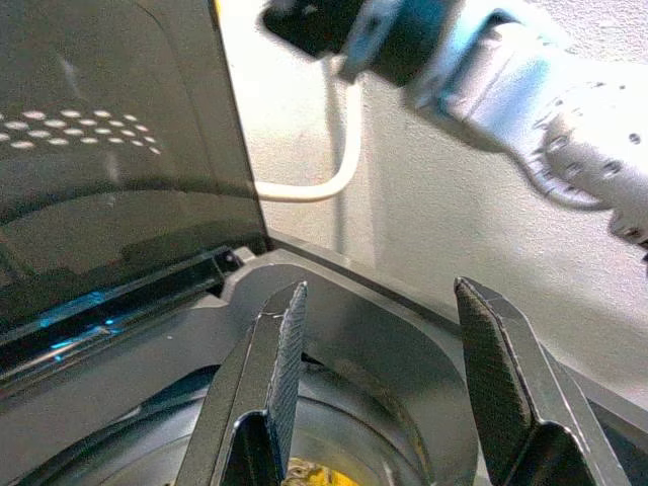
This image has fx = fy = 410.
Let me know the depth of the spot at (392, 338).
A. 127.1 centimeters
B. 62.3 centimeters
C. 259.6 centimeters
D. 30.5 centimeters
D. 30.5 centimeters
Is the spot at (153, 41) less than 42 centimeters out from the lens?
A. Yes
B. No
A. Yes
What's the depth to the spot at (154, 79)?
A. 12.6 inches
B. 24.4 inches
A. 12.6 inches
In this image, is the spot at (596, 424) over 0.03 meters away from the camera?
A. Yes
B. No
A. Yes
